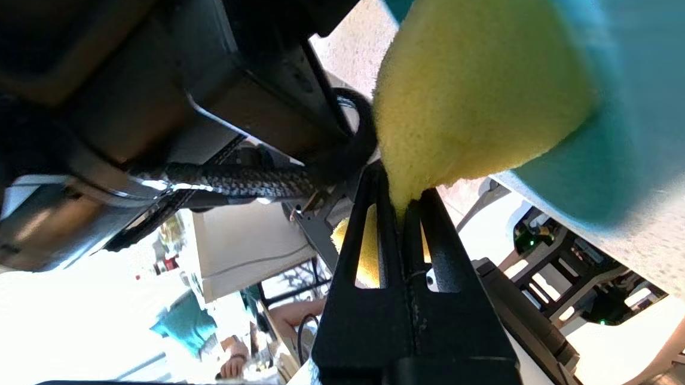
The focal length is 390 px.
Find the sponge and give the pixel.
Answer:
(470,87)

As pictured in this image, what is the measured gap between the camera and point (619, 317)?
0.88 m

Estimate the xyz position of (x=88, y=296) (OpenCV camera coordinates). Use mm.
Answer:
(-2121, 871, 3299)

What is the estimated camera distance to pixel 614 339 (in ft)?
2.91

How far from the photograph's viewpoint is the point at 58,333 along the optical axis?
3.27 metres

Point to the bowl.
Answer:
(660, 93)

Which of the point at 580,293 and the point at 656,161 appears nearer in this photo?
the point at 656,161

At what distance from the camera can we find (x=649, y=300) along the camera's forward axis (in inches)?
32.52

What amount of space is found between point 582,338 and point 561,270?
0.779ft

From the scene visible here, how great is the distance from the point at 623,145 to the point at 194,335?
444.8 centimetres

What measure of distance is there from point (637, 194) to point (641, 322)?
0.82m

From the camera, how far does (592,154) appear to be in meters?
0.25

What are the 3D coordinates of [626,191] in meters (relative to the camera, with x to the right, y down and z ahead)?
(0.185, -0.001, 0.242)

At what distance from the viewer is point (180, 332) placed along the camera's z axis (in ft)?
13.02

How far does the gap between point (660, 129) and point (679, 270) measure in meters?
0.09

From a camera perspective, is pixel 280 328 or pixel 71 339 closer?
pixel 280 328

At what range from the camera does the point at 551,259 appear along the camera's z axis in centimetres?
88.5

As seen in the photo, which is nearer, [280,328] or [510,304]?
[510,304]

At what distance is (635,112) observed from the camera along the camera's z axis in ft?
0.71
